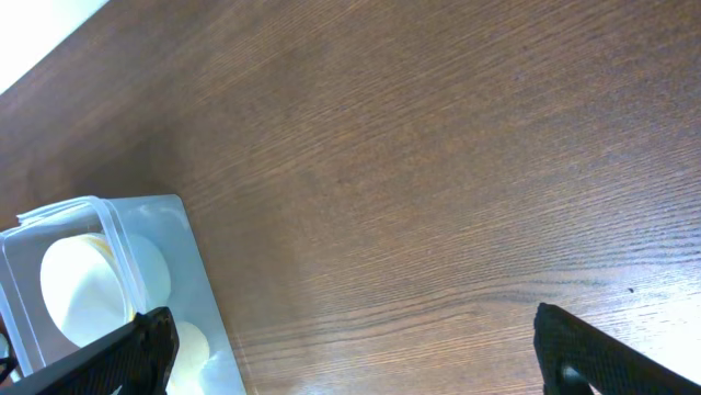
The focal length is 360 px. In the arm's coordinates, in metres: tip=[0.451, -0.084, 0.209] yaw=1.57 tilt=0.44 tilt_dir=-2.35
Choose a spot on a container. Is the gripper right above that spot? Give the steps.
Container: at (133, 218)
Where the gripper would land: (430, 207)
Gap right in the image: about -0.257 m
Gap up in the image: about -0.014 m
Image right, in the arm's axes = (cos(yaw), sin(yaw)) = (cos(1.57), sin(1.57)) = (0.001, 1.000)
Image up, in the arm's axes = (-sin(yaw), cos(yaw)) = (-1.000, 0.001)
Move = gap right * image right + gap up * image up = -0.257 * (0.001, 1.000) + (-0.014) * (-1.000, 0.001) = (0.014, -0.257) m
Goal = tip + move = (0.451, -0.084) + (0.014, -0.257) = (0.465, -0.341) m
Distance to move = sqrt(0.014^2 + (-0.257)^2) = 0.257 m
Lined up (within 0.02 m)? 0.257 >= 0.02, so no
